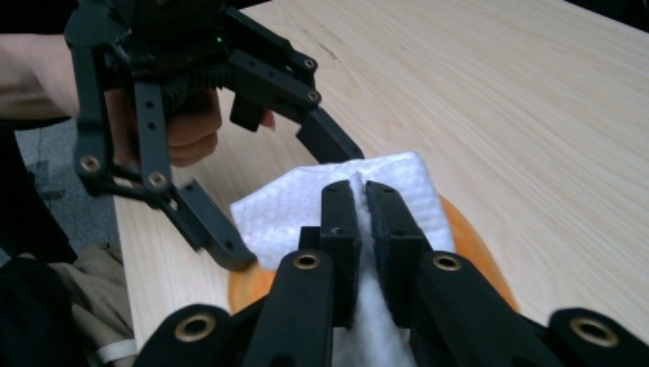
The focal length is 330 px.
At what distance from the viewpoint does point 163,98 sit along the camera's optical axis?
145mm

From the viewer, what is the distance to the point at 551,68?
1.165ft

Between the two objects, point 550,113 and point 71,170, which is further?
point 71,170

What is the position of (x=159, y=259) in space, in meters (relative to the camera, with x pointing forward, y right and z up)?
(0.237, -0.117, -0.054)

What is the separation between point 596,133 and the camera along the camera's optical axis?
29.1cm

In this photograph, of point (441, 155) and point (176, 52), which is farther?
point (441, 155)

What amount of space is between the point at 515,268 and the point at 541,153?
11.8 centimetres

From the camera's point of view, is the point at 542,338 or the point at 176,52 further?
the point at 176,52

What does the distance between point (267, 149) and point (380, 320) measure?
244 millimetres

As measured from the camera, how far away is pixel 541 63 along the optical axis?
0.362 m

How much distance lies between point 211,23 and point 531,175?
256 mm

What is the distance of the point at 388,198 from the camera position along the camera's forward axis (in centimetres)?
9.5

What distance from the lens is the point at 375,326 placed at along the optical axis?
0.076 meters

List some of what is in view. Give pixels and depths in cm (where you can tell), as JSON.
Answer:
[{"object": "white wipe", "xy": [282, 207], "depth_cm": 12.0}, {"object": "ball", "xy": [466, 246]}]

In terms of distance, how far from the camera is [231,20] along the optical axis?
17.5cm

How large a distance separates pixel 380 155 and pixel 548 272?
0.486ft

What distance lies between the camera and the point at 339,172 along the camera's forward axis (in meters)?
0.128

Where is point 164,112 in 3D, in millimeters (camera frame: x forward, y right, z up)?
(150, -72, 33)
